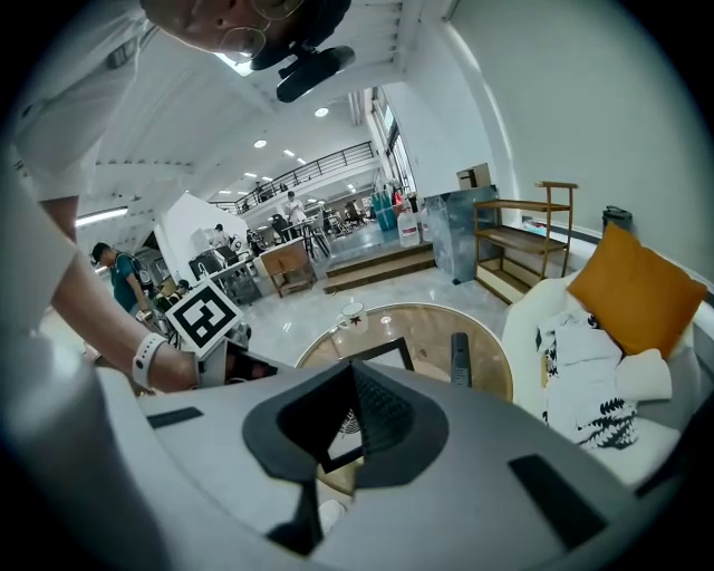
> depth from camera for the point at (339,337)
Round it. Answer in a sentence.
The range from the camera to the point at (339,337) is 0.63 m.
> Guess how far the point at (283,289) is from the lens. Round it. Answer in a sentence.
From the lens, the point at (283,289) is about 2.59 m away.
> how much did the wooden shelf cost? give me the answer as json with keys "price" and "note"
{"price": null, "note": "can't tell what the shelf cost from a photo"}
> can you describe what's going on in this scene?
it's a fisheye view of a big, bright indoor space with white walls, with a gripper in the foreground above a round table. there's a white seat with a cushion and some black and white fabric on the right, next to a wooden shelf. a person with glasses leans in close at the top, and other people and work desks are in the background below a railed upper level.
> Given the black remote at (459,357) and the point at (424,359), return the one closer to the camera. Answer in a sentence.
When the black remote at (459,357) and the point at (424,359) are compared by distance to the camera, the closer is the black remote at (459,357).
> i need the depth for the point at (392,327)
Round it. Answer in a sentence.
Relative to the camera, the point at (392,327) sits at a depth of 0.65 m.
